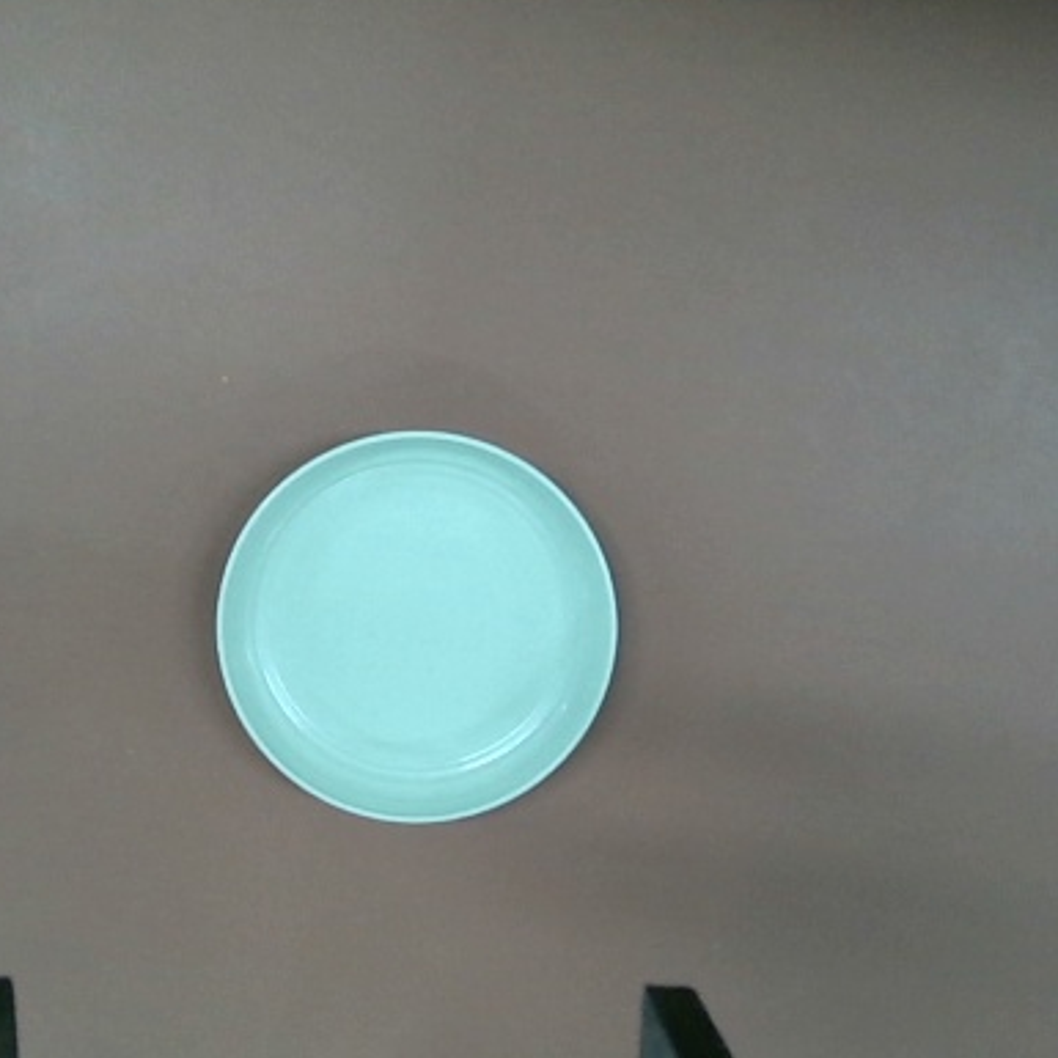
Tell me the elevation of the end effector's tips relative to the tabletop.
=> The tips are 39.5 cm up.
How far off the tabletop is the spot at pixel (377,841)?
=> It's 0.0 cm up.
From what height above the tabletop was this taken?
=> It's 54.4 cm up.
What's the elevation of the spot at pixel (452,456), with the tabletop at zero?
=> Its height is 1.5 cm.
